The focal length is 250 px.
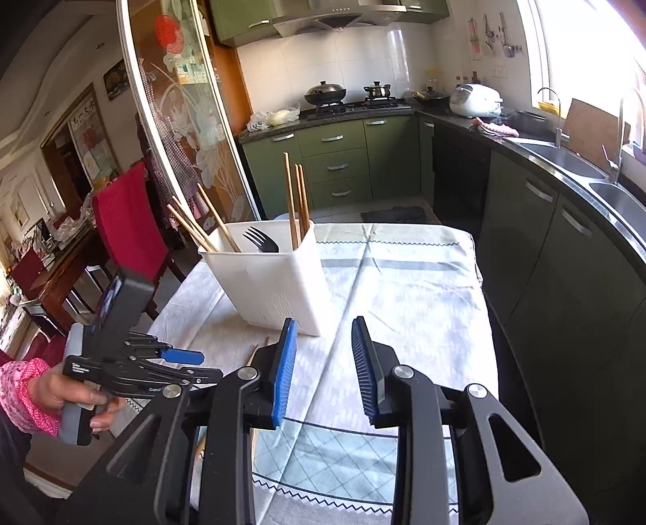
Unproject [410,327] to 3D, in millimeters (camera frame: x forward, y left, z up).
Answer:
(322, -124, -84)

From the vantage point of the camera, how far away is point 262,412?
0.215 ft

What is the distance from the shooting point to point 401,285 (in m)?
0.382

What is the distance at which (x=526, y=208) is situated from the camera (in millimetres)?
610

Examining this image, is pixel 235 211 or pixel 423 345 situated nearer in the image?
pixel 423 345

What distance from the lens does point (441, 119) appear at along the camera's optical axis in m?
1.050

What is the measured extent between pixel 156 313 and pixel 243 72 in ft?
6.541

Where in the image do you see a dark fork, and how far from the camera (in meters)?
(262, 240), 0.304 meters

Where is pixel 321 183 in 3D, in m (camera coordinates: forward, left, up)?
(1.790, -0.008, 0.616)

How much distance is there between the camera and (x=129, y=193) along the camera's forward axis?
0.869 metres

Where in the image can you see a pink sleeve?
[42, 418]

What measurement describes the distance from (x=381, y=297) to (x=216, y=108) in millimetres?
1562

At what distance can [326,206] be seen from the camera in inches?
75.79

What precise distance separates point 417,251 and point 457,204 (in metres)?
1.005

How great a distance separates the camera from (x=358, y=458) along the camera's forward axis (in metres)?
0.208

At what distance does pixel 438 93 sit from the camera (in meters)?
1.381

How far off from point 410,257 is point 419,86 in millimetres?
2102

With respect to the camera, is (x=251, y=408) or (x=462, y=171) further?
(x=462, y=171)

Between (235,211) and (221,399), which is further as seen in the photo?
(235,211)
